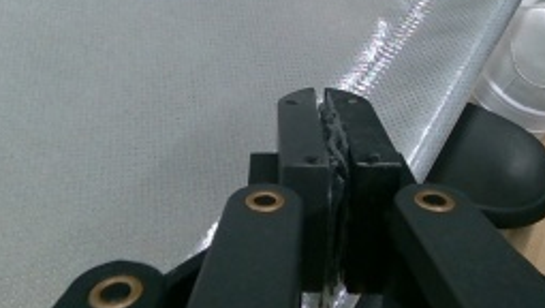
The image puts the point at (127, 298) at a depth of 6.3 cm.
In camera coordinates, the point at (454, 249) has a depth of 6.5 cm.
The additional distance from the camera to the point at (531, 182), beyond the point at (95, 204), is 15.4 cm.
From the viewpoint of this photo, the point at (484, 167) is 30.2 cm away.
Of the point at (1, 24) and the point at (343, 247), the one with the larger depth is the point at (1, 24).
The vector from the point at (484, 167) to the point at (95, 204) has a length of 24.9 cm.
